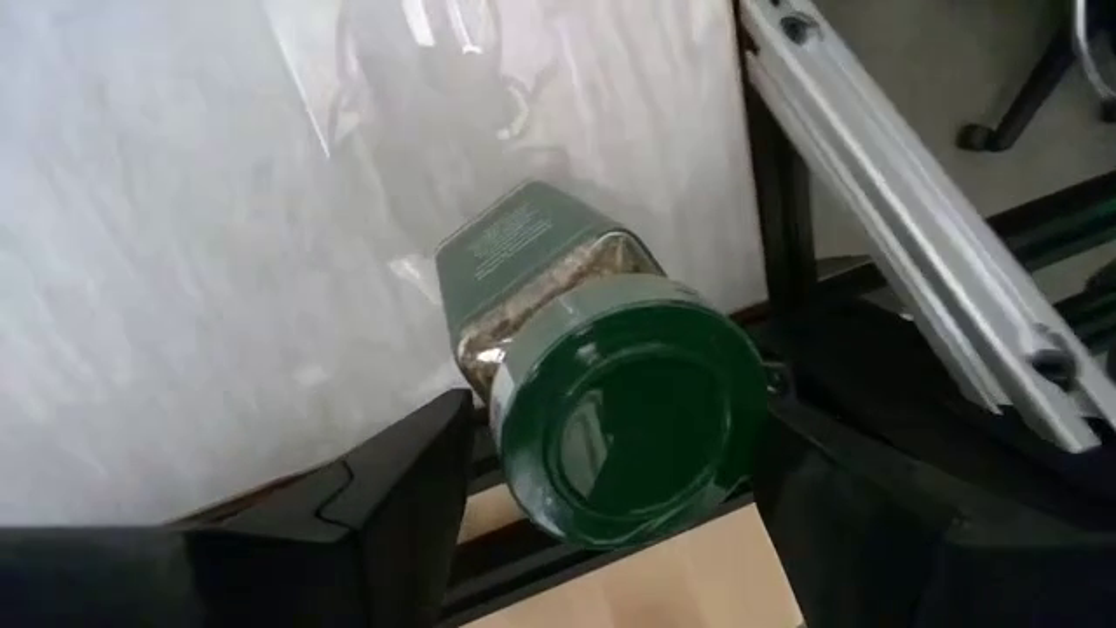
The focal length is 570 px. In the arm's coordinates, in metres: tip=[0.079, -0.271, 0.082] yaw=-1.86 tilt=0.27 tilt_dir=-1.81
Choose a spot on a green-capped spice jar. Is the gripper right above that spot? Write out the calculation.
Green-capped spice jar: pixel (611, 402)
Where the gripper would land: (613, 417)
Offset right in the image: about -0.008 m
Offset up in the image: about 0.013 m
Image right, in the arm's axes = (cos(yaw), sin(yaw)) = (cos(-1.86), sin(-1.86)) = (-0.285, -0.958)
Image up, in the arm's axes = (-sin(yaw), cos(yaw)) = (0.958, -0.285)
Move = offset right * image right + offset up * image up = -0.008 * (-0.285, -0.958) + 0.013 * (0.958, -0.285) = (0.015, 0.004) m
Goal = tip + move = (0.079, -0.271) + (0.015, 0.004) = (0.094, -0.267) m
Length of the move = sqrt(0.015^2 + 0.004^2) = 0.016 m
Lined up (within 0.02 m)? 0.016 < 0.02, so yes
